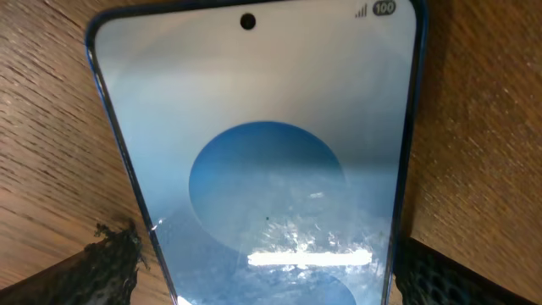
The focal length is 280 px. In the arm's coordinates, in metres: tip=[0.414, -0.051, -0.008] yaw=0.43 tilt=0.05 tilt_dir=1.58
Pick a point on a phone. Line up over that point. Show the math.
Phone: pixel (258, 90)
Spot straight below the gripper: (268, 250)
Offset right in the image ≈ -0.003 m
Offset up in the image ≈ 0.055 m
Image right, in the arm's axes = (cos(yaw), sin(yaw)) = (cos(0.43), sin(0.43)) = (0.909, 0.417)
Image up, in the arm's axes = (-sin(yaw), cos(yaw)) = (-0.417, 0.909)
Move = offset right * image right + offset up * image up = -0.003 * (0.909, 0.417) + 0.055 * (-0.417, 0.909) = (-0.026, 0.049) m
Goal = tip + move = (0.414, -0.051) + (-0.026, 0.049) = (0.388, -0.002) m
Distance to move = sqrt((-0.026)^2 + 0.049^2) = 0.055 m
Lined up already (within 0.02 m)? 0.055 >= 0.02, so no
